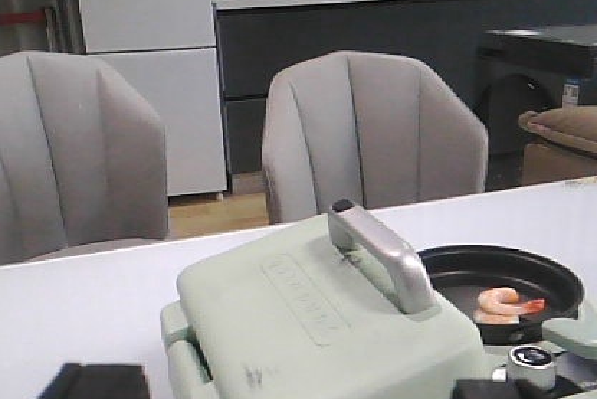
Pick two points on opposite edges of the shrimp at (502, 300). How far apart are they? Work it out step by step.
Physical span ≈ 5.5 cm
Endpoints: (478, 298), (545, 306)
Span in pixels = √((545 − 478)² + (306 − 298)²) = 67 px
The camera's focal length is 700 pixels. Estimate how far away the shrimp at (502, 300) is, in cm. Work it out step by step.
Depth = focal length × physical span / span in pixels = 700 × 5.5 / 67 = 57.5 cm
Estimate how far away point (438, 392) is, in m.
0.428
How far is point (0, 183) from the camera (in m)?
1.605
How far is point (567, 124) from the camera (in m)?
1.868
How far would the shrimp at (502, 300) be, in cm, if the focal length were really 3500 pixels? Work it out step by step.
Depth = focal length × physical span / span in pixels = 3500 × 5.5 / 67 = 287.3 cm
